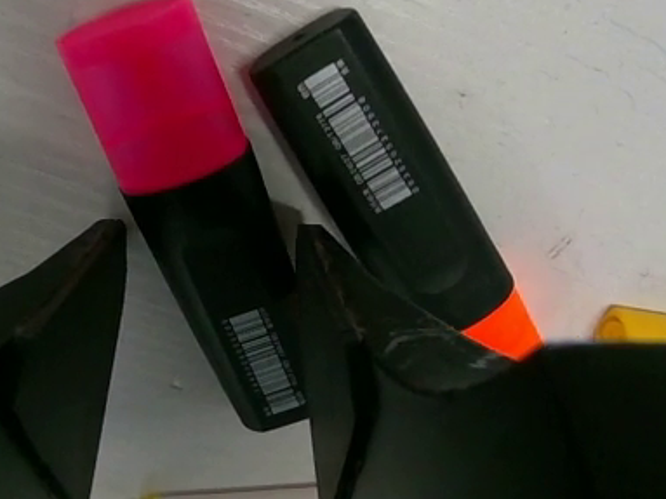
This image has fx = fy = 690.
Could a parallel gripper set to 1.4 centimetres close around the pink-capped highlighter?
Nope
Tell me the distance between the camera and the pink-capped highlighter. Answer in centimetres. Leave out the unit.
12.1
